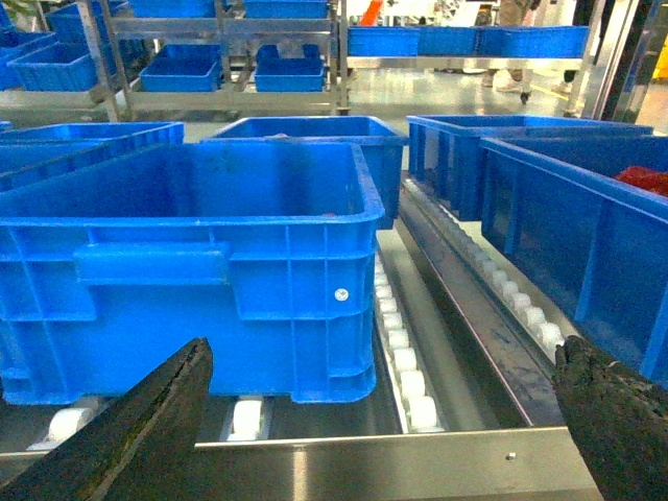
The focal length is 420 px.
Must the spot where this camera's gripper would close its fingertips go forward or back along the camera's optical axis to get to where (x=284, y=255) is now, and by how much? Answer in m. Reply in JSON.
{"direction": "forward", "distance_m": 0.194}

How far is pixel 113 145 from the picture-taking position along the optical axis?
0.716m

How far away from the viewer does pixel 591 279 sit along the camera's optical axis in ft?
1.434

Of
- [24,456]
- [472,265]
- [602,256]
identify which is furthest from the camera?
[472,265]

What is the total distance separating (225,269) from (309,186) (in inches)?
16.98

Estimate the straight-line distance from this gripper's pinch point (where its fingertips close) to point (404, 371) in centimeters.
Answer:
32.4

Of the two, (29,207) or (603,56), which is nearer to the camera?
(29,207)

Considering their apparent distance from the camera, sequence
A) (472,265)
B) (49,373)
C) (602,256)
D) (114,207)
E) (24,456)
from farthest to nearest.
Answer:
(472,265)
(114,207)
(602,256)
(49,373)
(24,456)

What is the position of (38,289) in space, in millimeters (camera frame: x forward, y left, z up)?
(305, 221, -22)

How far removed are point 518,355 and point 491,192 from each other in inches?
15.07

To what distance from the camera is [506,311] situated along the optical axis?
1.796ft

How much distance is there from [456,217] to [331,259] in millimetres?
568

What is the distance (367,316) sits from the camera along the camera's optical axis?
340mm

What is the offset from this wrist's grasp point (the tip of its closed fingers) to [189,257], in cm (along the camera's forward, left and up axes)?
(18.0, 11.0, 2.5)

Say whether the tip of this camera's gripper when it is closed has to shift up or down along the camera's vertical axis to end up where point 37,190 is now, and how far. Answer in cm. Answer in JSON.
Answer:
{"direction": "up", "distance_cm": 8.8}

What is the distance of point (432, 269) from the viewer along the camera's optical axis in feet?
1.908

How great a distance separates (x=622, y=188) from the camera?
1.242 feet

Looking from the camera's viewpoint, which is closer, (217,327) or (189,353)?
(189,353)

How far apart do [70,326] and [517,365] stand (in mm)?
373

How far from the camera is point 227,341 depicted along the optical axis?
0.329 meters

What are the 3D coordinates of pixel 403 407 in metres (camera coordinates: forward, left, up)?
(0.362, -0.055, -0.128)

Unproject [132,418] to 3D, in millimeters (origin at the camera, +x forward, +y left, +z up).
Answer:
(72, 36, -27)

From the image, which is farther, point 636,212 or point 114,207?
point 114,207

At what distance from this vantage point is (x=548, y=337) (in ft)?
1.527

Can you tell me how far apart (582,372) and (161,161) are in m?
0.679

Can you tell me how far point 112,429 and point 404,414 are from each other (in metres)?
0.317

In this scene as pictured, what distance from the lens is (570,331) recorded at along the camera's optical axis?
51.6cm
